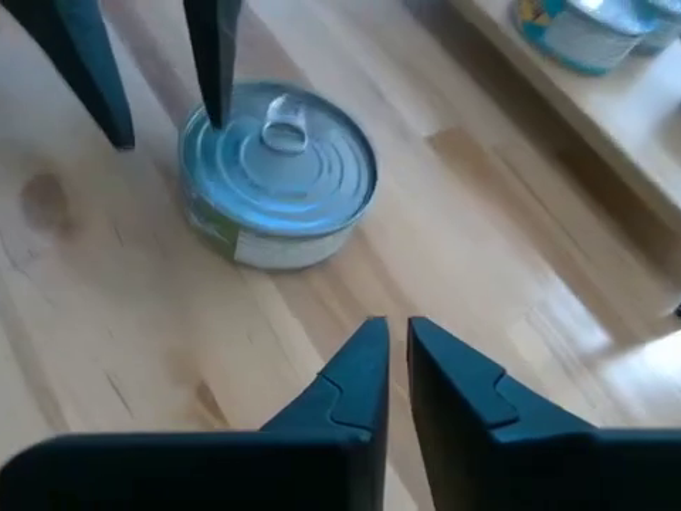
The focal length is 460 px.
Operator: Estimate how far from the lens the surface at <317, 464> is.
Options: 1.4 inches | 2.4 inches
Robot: 1.4 inches
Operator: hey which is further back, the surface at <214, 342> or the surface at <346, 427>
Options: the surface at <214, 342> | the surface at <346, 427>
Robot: the surface at <214, 342>
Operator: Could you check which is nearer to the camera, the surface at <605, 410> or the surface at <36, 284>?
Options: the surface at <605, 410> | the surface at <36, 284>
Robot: the surface at <36, 284>
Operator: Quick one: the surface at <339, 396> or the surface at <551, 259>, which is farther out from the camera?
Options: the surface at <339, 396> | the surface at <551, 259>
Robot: the surface at <551, 259>
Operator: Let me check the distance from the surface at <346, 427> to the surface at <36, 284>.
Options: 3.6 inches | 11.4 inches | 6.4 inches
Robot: 6.4 inches
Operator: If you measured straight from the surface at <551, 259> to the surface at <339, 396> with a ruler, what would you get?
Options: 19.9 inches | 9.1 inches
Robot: 9.1 inches
